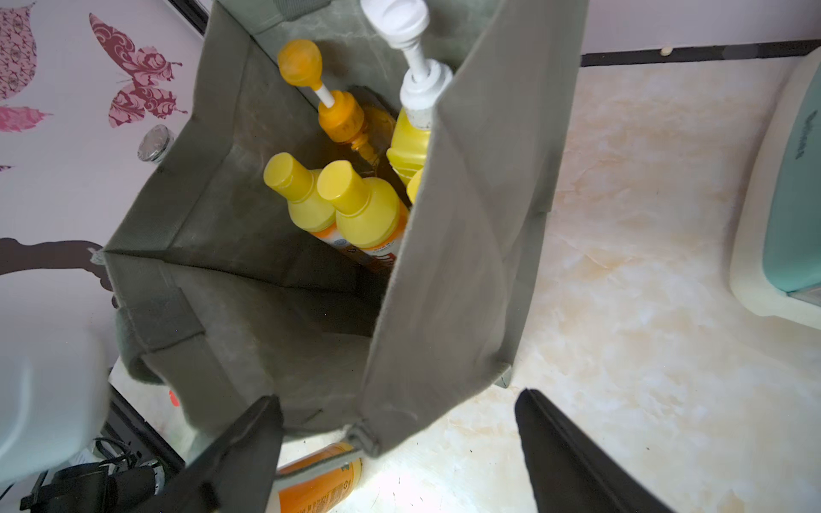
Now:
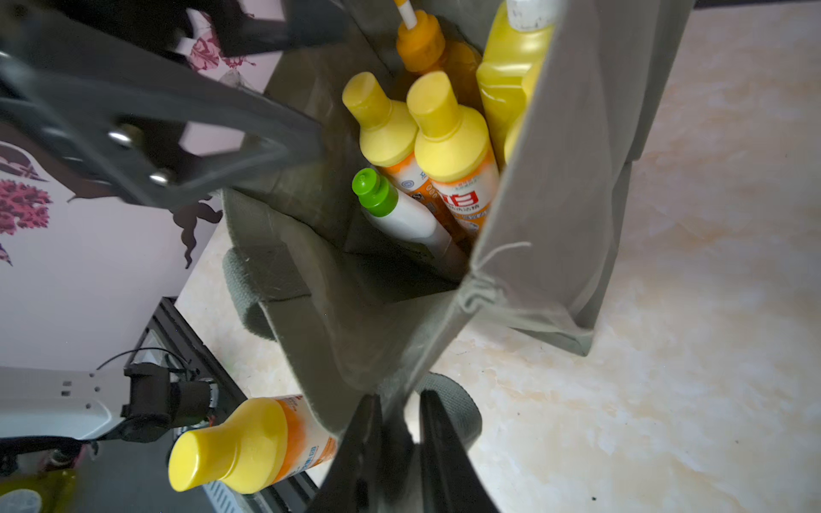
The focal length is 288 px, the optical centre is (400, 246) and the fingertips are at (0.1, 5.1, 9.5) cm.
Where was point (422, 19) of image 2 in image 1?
[339, 99]
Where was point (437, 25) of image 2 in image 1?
[353, 103]
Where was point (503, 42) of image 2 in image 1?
[405, 135]
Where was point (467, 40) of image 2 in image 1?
[388, 109]
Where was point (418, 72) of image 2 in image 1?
[341, 143]
